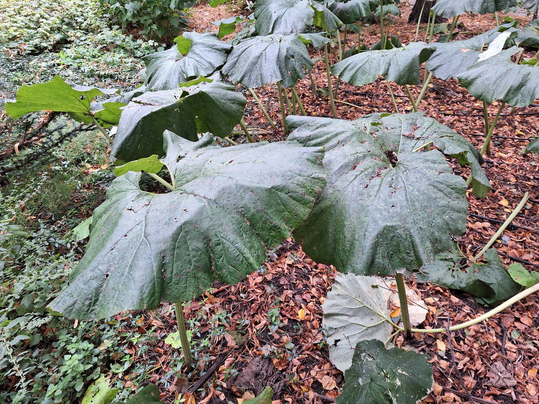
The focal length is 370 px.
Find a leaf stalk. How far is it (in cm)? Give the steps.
Location: (329, 82)
Endpoints: (324, 44), (335, 118)
Apparent size = √((335 - 324)² + (118 - 44)²) = 75 px
Real size ≈ 40.1 cm
Depth = focal length × real size / apparent size = 370 × 40.1 / 75 = 197.8 cm
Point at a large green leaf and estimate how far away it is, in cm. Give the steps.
Location: (191, 224)
Endpoints: (49, 306), (320, 153)
Apparent size = √((320 - 49)² + (306 - 153)²) = 311 px
Real size ≈ 64.5 cm
Depth = focal length × real size / apparent size = 370 × 64.5 / 311 = 76.7 cm
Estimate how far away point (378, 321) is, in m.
1.159
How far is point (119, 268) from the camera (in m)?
0.740
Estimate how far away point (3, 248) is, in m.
1.348
